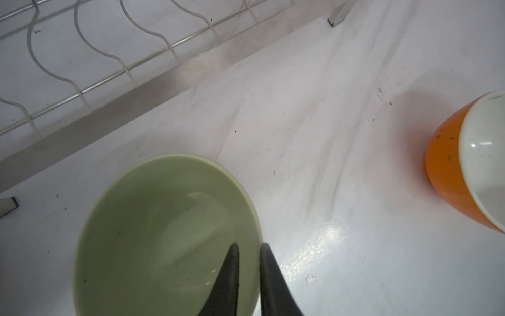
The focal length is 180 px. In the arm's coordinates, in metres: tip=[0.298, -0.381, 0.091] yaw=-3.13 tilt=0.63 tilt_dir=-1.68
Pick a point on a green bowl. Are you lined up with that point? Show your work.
Green bowl: at (163, 232)
Spot straight below the gripper: (241, 223)
Gap right in the image ~ -0.065 m
Gap up in the image ~ 0.000 m
Image right, in the arm's axes = (cos(yaw), sin(yaw)) = (cos(-3.13), sin(-3.13)) = (-1.000, -0.012)
Image up, in the arm's axes = (-sin(yaw), cos(yaw)) = (0.012, -1.000)
Move = gap right * image right + gap up * image up = -0.065 * (-1.000, -0.012) + 0.000 * (0.012, -1.000) = (0.065, 0.001) m
New position = tip + move = (0.298, -0.381) + (0.065, 0.001) = (0.363, -0.380) m
Length of the move = sqrt(0.065**2 + 0.001**2) = 0.065 m
Lined up (within 0.02 m)? 0.065 >= 0.02, so no
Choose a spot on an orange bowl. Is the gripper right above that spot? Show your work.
Orange bowl: at (450, 169)
Spot straight below the gripper: (241, 223)
Gap right in the image ~ 0.178 m
Gap up in the image ~ 0.045 m
Image right, in the arm's axes = (cos(yaw), sin(yaw)) = (cos(-3.13), sin(-3.13)) = (-1.000, -0.012)
Image up, in the arm's axes = (-sin(yaw), cos(yaw)) = (0.012, -1.000)
Move = gap right * image right + gap up * image up = 0.178 * (-1.000, -0.012) + 0.045 * (0.012, -1.000) = (-0.177, -0.047) m
New position = tip + move = (0.298, -0.381) + (-0.177, -0.047) = (0.121, -0.428) m
Length of the move = sqrt((-0.177)**2 + (-0.047)**2) = 0.183 m
Lined up (within 0.02 m)? 0.183 >= 0.02, so no
